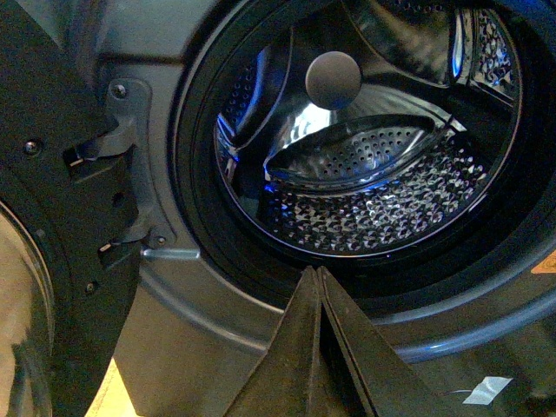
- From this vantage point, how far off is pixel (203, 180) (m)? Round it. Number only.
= 0.30
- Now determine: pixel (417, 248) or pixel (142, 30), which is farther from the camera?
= pixel (417, 248)
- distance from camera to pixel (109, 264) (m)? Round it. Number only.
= 0.27
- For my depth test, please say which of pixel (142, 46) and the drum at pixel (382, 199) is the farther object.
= drum at pixel (382, 199)
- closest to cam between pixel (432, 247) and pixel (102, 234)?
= pixel (102, 234)
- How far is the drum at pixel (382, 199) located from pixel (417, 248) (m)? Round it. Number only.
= 0.32
